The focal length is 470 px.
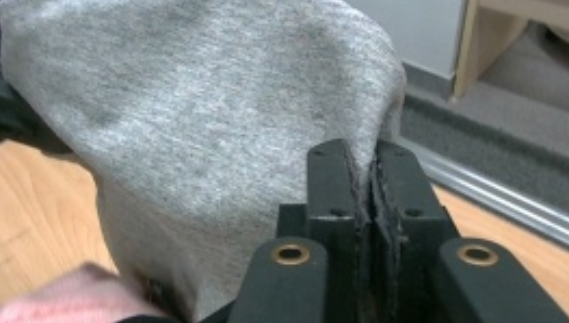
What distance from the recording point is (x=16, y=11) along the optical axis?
17.3 cm

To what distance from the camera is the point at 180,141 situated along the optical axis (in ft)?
0.465

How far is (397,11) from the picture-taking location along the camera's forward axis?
4.703 ft

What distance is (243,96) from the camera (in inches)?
5.51

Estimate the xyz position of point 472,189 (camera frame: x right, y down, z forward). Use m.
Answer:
(0.486, 0.072, 1.179)

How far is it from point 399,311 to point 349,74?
0.061 m

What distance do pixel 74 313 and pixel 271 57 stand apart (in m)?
0.102

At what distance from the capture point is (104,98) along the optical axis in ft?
0.531

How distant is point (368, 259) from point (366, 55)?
0.177 ft

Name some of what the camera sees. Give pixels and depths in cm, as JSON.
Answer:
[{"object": "grey beanie", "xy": [204, 96], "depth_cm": 14.5}]

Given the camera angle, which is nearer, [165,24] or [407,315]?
[407,315]

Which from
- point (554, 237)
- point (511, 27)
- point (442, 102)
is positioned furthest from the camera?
point (511, 27)

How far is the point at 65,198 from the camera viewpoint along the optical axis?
47.2cm

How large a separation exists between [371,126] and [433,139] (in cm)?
130.1

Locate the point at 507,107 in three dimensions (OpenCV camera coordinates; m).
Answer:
(0.696, -0.169, 1.413)

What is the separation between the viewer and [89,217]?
449 millimetres

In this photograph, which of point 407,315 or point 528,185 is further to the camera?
point 528,185

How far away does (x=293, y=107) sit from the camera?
0.131m
